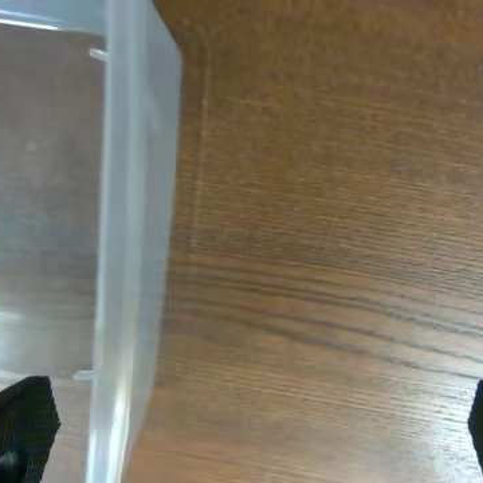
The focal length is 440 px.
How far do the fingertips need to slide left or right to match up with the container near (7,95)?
10.8 cm left
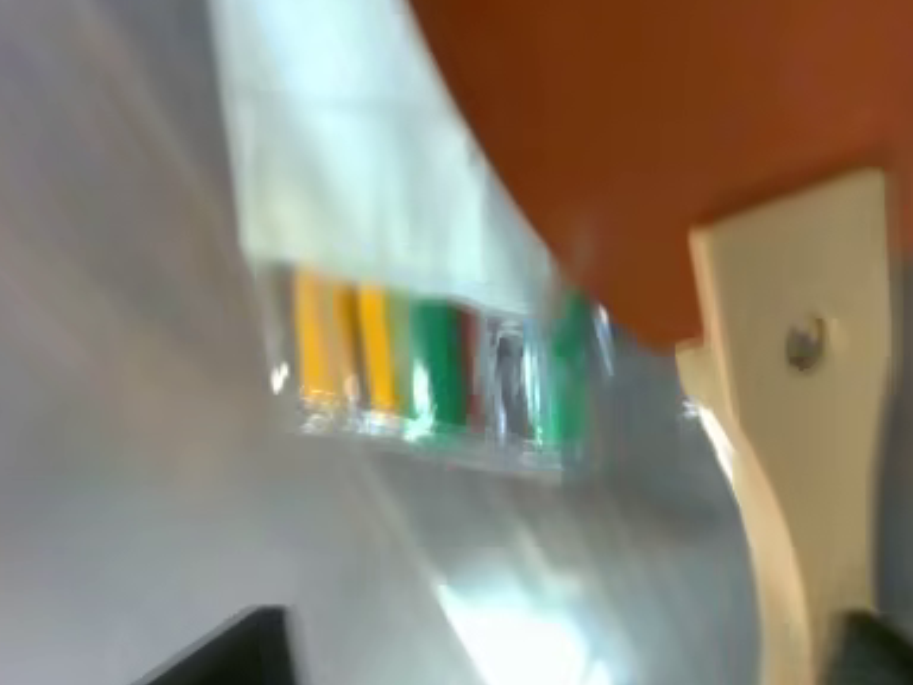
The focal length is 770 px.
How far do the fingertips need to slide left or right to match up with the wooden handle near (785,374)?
3.9 cm right
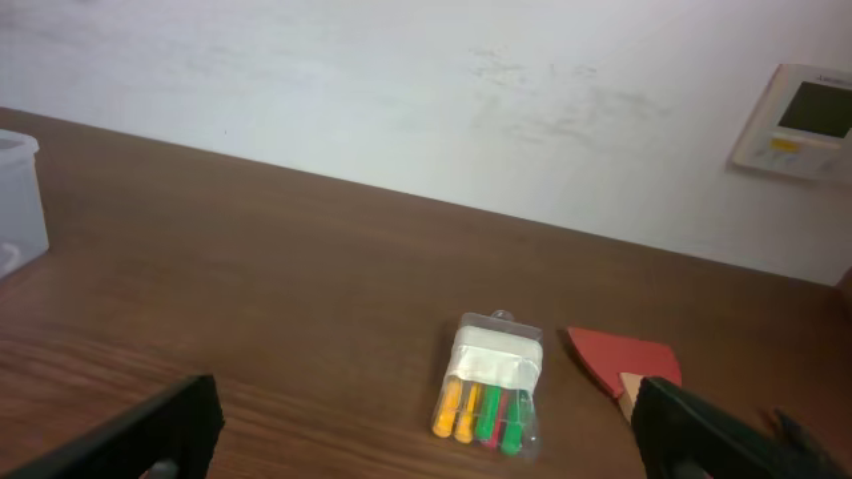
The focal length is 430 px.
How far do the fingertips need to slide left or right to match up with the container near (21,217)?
32.1 cm left
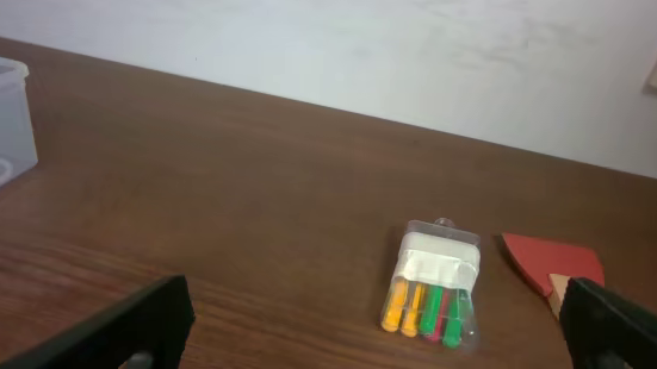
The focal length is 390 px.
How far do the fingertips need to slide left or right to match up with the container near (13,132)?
32.0 cm left
